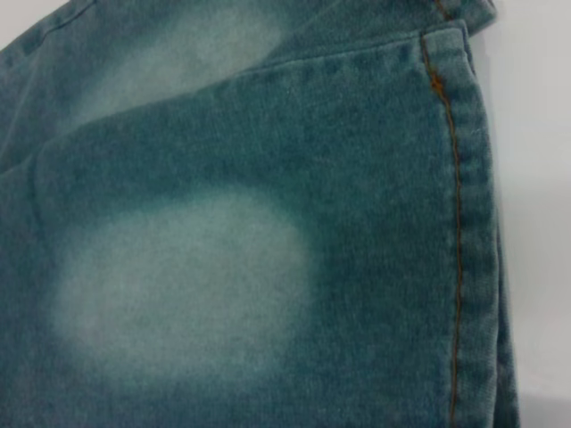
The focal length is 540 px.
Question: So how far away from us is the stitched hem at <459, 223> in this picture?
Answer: 8.0 in

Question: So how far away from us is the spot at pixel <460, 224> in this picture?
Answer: 8.0 in

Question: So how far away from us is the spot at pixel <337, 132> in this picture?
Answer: 9.1 in

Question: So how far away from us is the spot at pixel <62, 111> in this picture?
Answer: 14.1 in

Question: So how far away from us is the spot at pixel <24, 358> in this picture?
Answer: 12.9 in

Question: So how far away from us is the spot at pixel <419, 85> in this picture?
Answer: 8.3 in

